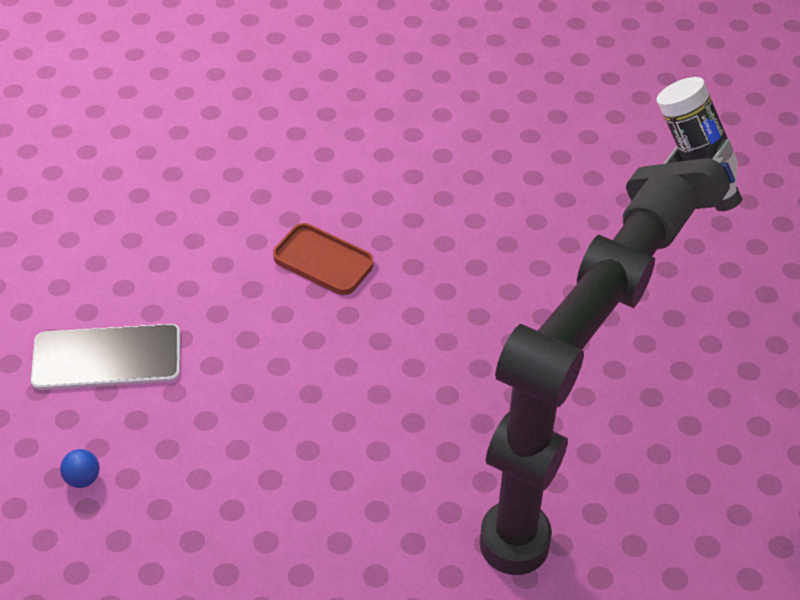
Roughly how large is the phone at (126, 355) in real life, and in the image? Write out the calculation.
Real span: about 15.9 cm
Opposite edges: (33, 361), (179, 352)
Span in pixels = sqrt((179 - 33)^2 + (361 - 352)^2) = 146 px
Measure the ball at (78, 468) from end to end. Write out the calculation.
Real span: about 3.9 cm
Opposite edges: (60, 468), (99, 468)
Span in pixels = 99 - 60 = 39 px
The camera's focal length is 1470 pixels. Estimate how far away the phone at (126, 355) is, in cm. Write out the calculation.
Depth = focal length * real span / span in pixels = 1470 * 15.9 / 146 = 160.1 cm
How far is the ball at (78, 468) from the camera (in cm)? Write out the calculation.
Depth = focal length * real span / span in pixels = 1470 * 3.9 / 39 = 147.0 cm
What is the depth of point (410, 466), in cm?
152.9
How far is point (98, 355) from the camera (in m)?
1.61
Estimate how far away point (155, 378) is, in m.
1.59
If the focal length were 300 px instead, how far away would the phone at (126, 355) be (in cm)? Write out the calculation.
Depth = focal length * real span / span in pixels = 300 * 15.9 / 146 = 32.7 cm
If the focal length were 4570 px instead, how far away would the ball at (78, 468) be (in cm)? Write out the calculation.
Depth = focal length * real span / span in pixels = 4570 * 3.9 / 39 = 457.0 cm
